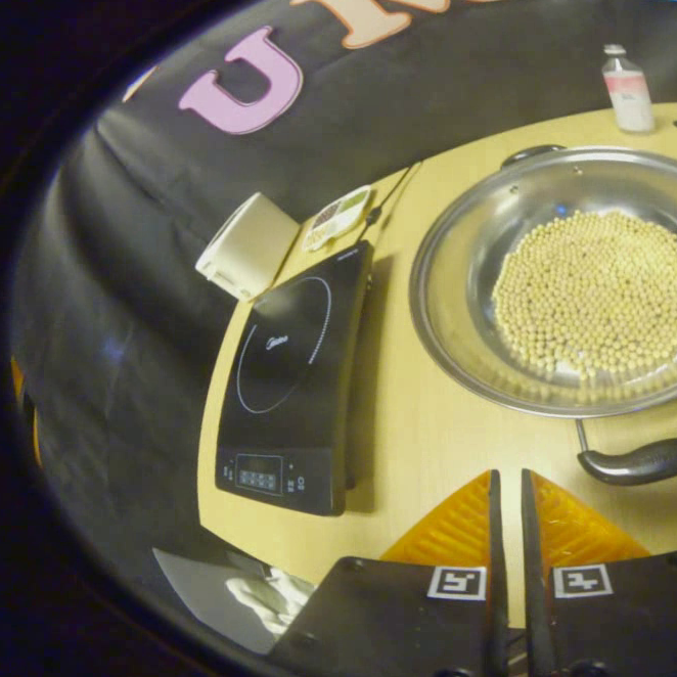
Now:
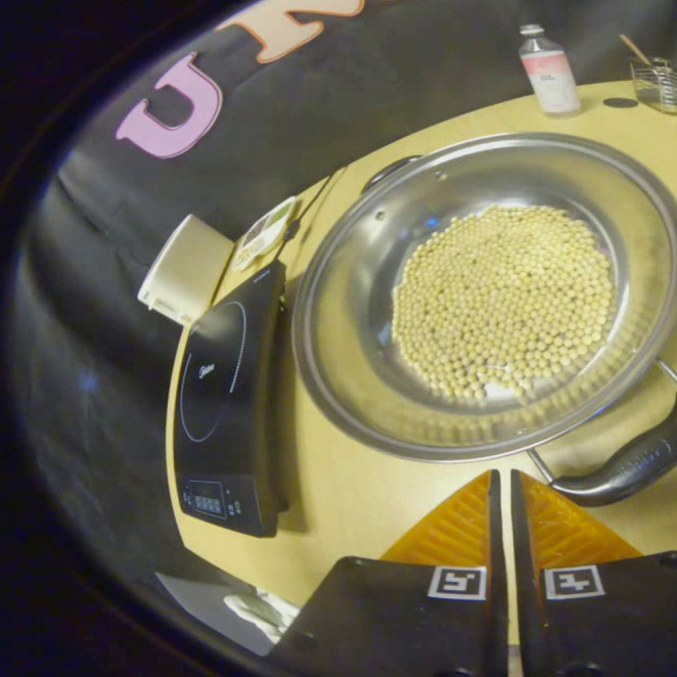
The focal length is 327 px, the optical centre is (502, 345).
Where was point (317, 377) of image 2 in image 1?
[436, 347]
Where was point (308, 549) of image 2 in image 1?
[369, 529]
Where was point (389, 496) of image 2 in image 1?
[479, 471]
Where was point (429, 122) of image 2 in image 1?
[507, 126]
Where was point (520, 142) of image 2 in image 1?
[620, 156]
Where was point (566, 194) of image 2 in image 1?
[658, 207]
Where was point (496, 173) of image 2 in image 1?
[596, 181]
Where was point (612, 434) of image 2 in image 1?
out of view
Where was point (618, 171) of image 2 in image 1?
out of view
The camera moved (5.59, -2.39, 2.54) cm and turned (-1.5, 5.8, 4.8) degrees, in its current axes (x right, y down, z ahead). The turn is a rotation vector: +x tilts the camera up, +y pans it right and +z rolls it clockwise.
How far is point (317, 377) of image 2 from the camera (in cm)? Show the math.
Same point in image 1: (436, 347)
Lens distortion: too large to triangulate
Estimated depth ~ 19.5 cm
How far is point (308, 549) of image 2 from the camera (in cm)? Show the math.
Same point in image 1: (369, 529)
Lens distortion: too large to triangulate
Estimated depth ~ 22.1 cm
